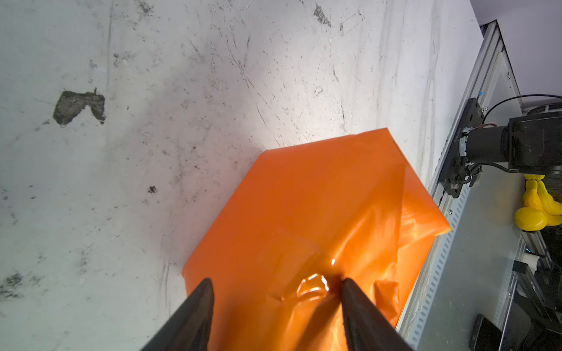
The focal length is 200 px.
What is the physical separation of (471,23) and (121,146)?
654 millimetres

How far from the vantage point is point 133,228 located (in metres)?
0.164

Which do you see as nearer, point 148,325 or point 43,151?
point 43,151

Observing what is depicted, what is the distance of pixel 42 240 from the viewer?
0.139 m

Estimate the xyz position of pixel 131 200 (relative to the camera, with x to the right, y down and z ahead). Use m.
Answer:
(-0.121, 0.019, 0.163)

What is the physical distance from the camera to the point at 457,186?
1.313 ft

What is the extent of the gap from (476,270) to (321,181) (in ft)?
2.001

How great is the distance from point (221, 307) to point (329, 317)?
0.170 ft

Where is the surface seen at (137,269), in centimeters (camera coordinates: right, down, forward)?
(-11.9, 7.3, 16.7)

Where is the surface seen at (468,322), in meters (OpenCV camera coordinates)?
(0.431, 0.315, 0.468)

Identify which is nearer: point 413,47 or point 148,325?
point 148,325

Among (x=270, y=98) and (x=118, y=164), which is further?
(x=270, y=98)

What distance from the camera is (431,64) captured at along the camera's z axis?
365mm

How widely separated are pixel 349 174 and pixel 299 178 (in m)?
0.033

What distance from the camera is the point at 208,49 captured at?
0.616 feet

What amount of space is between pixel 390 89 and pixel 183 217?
1.077ft

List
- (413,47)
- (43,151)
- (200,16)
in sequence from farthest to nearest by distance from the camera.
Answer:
(413,47)
(200,16)
(43,151)

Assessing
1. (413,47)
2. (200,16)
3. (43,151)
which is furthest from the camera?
(413,47)

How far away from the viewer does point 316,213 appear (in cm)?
9.7

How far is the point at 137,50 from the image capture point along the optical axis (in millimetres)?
162

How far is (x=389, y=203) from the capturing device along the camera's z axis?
9.7cm

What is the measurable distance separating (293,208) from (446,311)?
514 mm

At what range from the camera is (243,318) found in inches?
3.39
